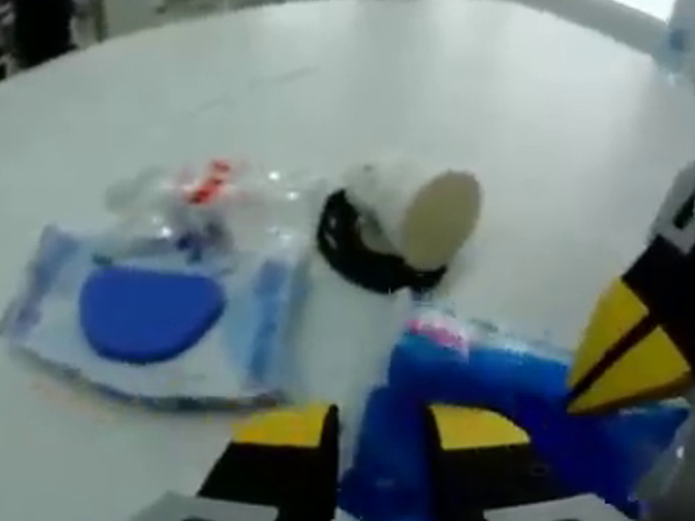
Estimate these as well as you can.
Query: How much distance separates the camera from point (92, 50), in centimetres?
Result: 72.7 cm
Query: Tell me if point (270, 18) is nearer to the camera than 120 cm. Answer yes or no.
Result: yes
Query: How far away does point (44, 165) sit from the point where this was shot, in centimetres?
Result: 37.4 cm
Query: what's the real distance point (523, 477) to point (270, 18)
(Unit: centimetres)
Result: 104.9 cm
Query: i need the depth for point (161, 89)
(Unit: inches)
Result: 20.5 in
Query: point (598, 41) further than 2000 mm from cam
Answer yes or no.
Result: no
